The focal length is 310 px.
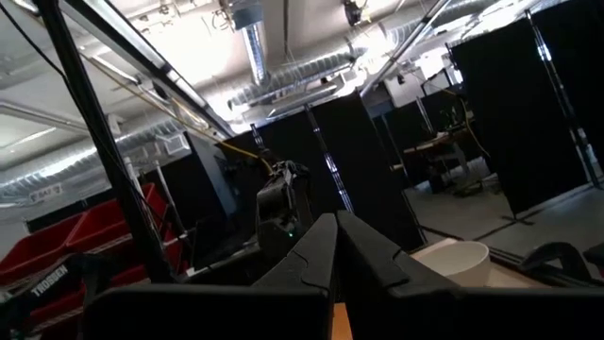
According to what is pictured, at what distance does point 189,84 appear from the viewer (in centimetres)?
270.7

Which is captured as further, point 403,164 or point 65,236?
point 403,164

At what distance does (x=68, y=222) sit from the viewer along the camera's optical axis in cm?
220.3

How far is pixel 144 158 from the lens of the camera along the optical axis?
4166mm

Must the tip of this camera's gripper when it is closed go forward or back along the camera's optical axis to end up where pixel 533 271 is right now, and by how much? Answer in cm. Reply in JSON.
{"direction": "forward", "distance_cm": 47.0}

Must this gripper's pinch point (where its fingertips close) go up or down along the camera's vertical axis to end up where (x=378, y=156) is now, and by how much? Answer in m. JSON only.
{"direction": "up", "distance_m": 0.165}

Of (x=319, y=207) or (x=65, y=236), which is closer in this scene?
(x=65, y=236)

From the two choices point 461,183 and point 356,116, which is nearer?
point 356,116

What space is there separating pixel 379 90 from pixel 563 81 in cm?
268.1

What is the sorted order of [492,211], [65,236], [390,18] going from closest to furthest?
[65,236], [492,211], [390,18]

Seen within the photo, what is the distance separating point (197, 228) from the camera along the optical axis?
1.33m

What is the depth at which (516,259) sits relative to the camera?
637 millimetres

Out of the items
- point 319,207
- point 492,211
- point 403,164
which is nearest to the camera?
point 319,207

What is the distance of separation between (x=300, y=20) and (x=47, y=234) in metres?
3.25

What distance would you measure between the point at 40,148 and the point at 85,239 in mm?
2452

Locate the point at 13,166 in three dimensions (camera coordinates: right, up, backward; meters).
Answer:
(-3.393, 0.060, -3.556)

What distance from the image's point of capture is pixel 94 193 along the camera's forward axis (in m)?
2.42

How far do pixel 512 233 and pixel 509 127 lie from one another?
1.09 m

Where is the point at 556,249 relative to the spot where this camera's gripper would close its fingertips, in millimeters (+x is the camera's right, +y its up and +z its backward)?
(468, -129, -467)

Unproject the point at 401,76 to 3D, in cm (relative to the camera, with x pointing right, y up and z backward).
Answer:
(166.0, 162.4, -519.8)

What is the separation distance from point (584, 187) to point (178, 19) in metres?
4.16

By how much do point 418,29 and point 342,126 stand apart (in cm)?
244.3

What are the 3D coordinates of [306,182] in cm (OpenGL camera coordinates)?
(0.7, -3.0, -84.1)

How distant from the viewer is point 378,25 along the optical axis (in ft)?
14.24

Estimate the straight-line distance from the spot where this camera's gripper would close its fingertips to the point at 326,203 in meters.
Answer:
2.73

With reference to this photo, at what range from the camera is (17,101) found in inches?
107.19

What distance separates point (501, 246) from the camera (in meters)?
2.55
